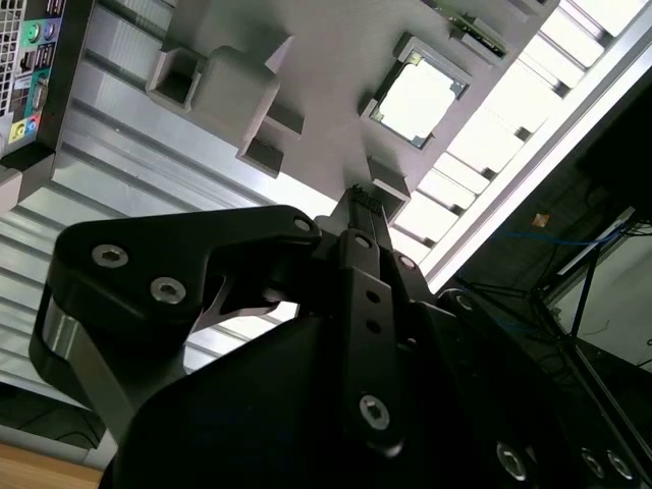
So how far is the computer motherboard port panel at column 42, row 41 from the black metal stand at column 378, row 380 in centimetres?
30 cm

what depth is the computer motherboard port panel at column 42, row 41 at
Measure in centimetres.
25 cm

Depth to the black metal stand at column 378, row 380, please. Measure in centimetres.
7 cm

